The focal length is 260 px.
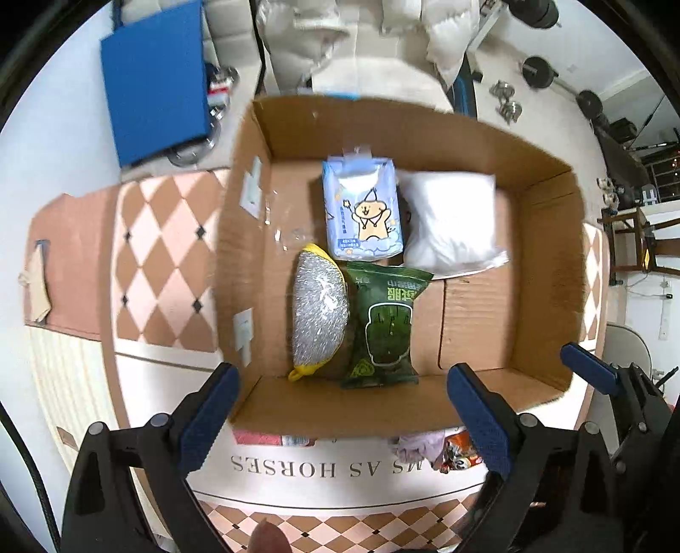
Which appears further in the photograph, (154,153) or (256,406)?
(154,153)

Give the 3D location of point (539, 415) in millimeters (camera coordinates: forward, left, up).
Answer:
(329, -353, -232)

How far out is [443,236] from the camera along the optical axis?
0.253m

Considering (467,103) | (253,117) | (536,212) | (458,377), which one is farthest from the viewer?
(467,103)

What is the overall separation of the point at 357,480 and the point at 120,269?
44.4 centimetres

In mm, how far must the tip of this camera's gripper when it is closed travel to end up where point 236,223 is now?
132

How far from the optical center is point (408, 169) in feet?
0.905

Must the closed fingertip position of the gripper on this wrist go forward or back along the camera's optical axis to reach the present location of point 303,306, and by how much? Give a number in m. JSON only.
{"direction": "forward", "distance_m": 0.120}

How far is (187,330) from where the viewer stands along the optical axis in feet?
0.893

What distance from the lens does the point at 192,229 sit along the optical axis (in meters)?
0.271

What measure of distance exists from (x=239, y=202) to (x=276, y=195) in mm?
94

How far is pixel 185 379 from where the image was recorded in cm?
27.3

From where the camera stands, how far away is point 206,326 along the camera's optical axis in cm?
27.5

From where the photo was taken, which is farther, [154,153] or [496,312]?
[154,153]

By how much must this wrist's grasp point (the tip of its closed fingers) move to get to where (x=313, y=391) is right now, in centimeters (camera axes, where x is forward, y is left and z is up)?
(11.4, 3.0, -6.8)

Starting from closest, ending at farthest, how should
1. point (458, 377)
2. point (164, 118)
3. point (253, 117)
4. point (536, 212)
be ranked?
point (458, 377) < point (253, 117) < point (536, 212) < point (164, 118)

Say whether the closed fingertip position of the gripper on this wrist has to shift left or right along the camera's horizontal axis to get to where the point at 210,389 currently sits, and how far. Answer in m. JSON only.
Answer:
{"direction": "left", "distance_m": 0.050}

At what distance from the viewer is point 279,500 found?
0.285 metres

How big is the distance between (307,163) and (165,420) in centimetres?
28.5

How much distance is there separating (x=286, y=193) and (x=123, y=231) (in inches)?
9.57

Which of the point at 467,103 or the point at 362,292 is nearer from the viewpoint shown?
the point at 362,292

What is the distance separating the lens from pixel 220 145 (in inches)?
20.37

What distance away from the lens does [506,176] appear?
0.253 meters

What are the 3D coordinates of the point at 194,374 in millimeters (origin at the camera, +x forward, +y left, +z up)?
(274, 187, -108)

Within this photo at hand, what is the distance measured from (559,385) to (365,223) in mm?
286

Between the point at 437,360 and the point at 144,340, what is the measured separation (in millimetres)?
381

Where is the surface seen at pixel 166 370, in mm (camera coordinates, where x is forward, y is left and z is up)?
(270, 232, -108)
